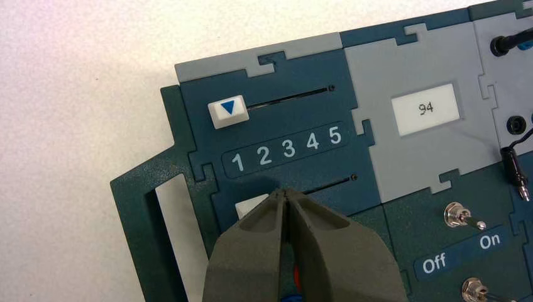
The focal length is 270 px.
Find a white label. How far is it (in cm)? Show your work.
Position in the image: (426, 109)
Edges: (421, 91), (430, 127)
Apparent size = sqrt((430 - 421)**2 + (127 - 91)**2) = 37 px
Real size ~ 2.5 cm
Distance = focal length * real size / apparent size = 270 * 2.5 / 37 = 18.2 cm
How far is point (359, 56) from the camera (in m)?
0.169
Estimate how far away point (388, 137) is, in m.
0.174
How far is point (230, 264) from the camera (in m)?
0.070
